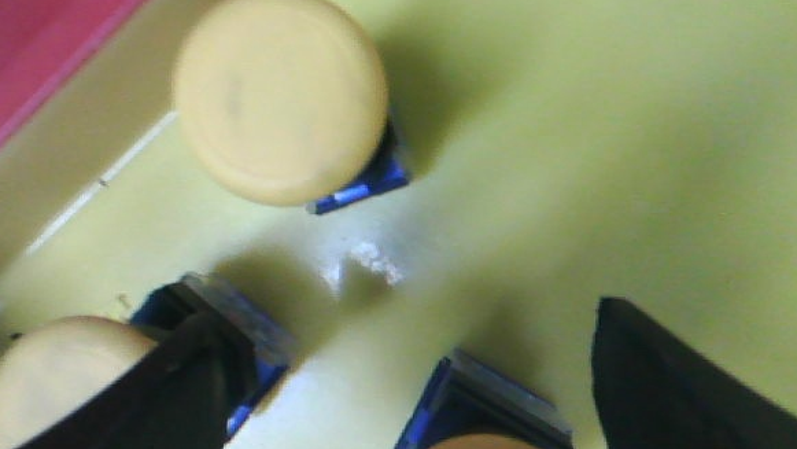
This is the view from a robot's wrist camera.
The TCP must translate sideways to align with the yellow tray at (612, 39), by 58 mm right.
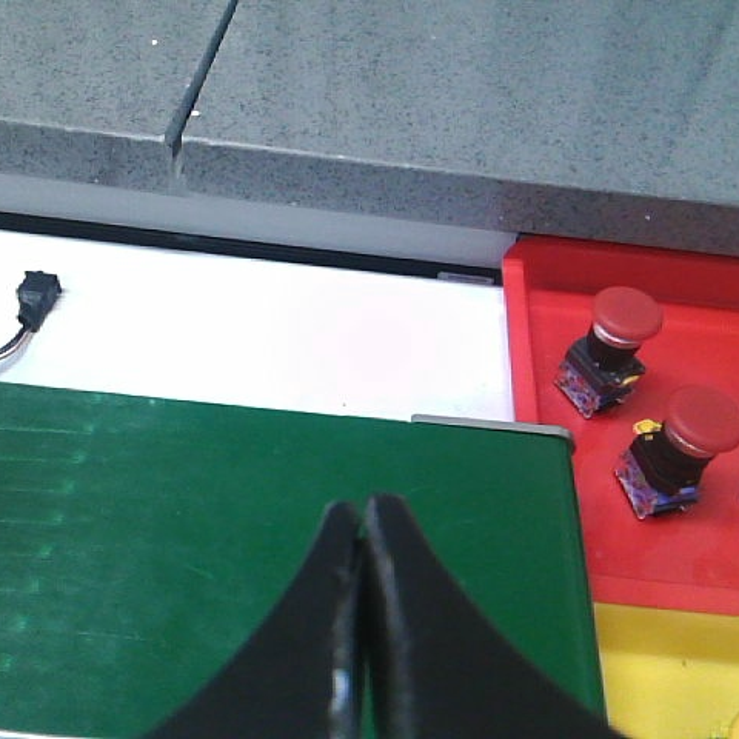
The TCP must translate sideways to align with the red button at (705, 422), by 164 mm right.
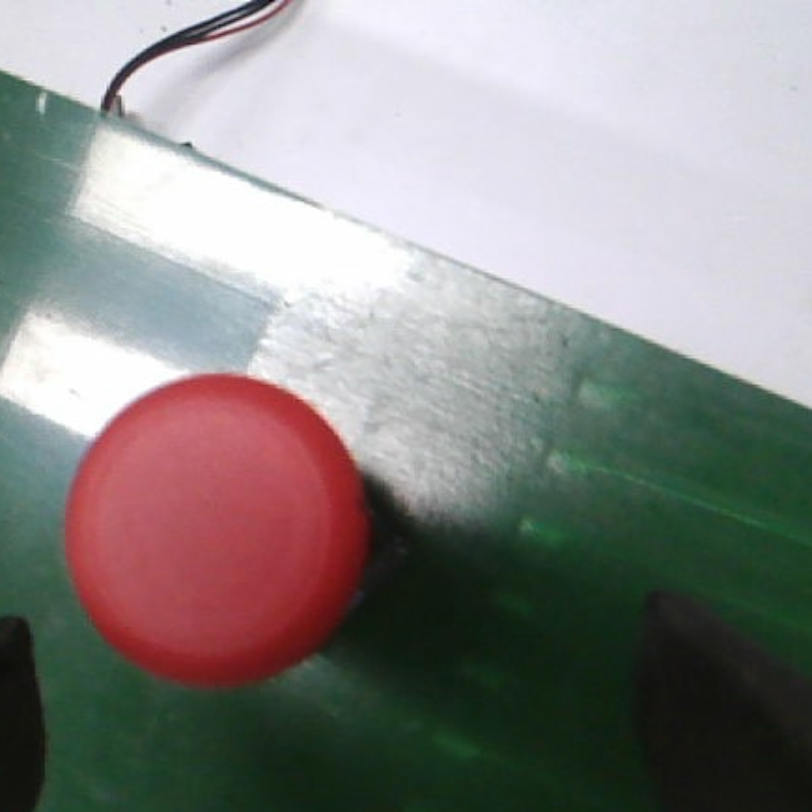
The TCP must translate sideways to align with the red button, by 15 mm left.
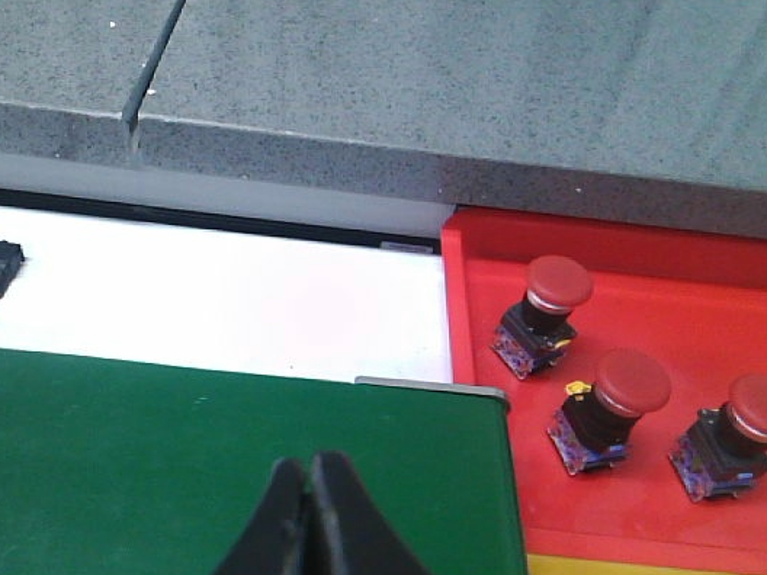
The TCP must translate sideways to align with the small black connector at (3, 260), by 201 mm left.
